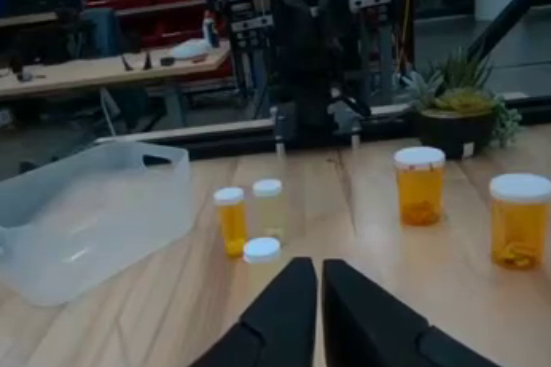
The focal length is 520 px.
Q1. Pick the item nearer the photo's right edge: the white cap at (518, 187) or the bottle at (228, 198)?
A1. the white cap

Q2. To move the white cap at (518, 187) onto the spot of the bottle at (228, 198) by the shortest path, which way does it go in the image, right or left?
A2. left

